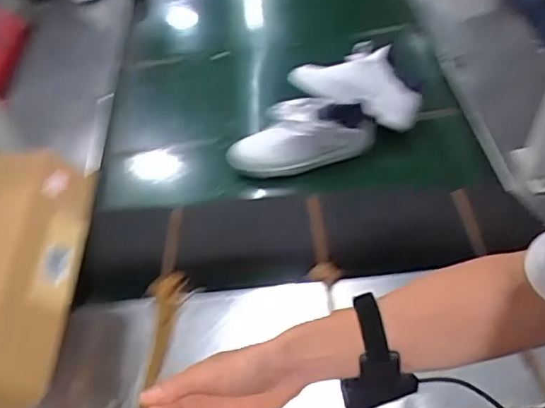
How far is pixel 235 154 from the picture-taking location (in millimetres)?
1047

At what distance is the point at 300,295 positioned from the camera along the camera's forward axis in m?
0.85

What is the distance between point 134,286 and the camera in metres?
1.00

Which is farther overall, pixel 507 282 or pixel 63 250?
pixel 63 250

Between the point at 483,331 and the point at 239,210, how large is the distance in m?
0.54

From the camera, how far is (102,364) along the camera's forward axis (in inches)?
32.96

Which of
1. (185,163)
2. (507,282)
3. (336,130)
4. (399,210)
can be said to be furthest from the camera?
(185,163)

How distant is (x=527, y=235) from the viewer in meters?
0.93

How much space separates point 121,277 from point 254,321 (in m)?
0.28

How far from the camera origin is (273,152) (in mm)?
1050

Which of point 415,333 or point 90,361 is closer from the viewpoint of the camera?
point 415,333

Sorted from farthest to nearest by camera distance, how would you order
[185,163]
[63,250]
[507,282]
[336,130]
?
[185,163] > [336,130] > [63,250] > [507,282]

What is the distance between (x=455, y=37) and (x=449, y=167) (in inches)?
13.08

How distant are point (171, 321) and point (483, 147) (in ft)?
2.55

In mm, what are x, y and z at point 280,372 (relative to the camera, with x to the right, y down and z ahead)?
(7, 145, 474)

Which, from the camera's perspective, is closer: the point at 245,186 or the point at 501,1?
the point at 245,186

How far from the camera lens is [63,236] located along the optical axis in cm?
78.5

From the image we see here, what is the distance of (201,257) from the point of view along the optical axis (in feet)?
3.01

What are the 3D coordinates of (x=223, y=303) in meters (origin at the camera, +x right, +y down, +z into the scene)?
(-0.075, 0.154, 0.848)

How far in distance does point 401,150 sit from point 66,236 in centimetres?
67.9

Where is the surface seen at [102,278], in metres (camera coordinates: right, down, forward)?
(-0.297, 0.131, 0.971)

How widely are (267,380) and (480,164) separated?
0.87 metres

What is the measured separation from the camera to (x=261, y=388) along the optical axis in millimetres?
474
